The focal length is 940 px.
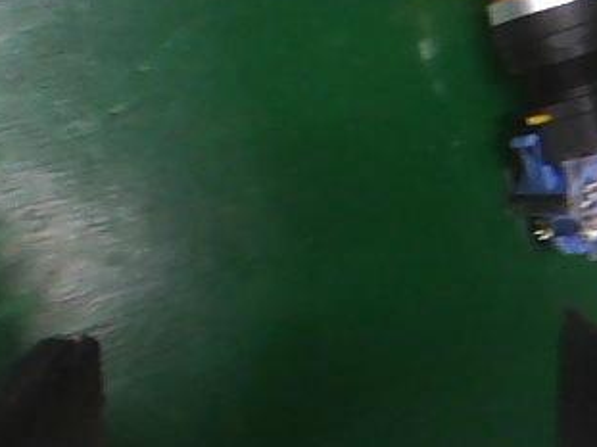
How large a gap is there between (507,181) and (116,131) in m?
0.097

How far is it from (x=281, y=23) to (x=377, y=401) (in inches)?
3.65

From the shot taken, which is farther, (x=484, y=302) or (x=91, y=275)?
(x=484, y=302)

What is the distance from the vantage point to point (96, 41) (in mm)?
211

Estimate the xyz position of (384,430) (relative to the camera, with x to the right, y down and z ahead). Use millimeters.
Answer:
(20, 49, 224)

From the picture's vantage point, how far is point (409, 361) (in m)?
0.227

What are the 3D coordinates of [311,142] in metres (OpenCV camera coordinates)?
(0.003, -0.019, 0.223)

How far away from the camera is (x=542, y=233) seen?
233 mm

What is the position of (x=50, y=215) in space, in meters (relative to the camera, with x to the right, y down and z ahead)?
(-0.053, -0.002, 0.206)

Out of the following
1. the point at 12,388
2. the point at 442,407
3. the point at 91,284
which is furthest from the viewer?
the point at 442,407

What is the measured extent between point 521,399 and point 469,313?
0.025m

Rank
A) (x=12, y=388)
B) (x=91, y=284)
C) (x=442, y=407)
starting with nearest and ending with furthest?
(x=12, y=388) < (x=91, y=284) < (x=442, y=407)

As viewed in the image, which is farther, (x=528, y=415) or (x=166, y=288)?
(x=528, y=415)

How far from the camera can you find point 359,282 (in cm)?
22.5

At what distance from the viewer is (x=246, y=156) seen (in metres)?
0.219

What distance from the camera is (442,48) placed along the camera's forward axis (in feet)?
0.762

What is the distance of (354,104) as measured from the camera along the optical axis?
0.743 feet

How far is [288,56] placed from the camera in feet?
0.732

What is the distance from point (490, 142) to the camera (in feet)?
0.771

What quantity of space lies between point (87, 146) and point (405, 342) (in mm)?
87

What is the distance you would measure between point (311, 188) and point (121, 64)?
52 mm

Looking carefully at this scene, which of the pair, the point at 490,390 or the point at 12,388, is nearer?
the point at 12,388

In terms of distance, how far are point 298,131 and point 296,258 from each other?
0.099 feet
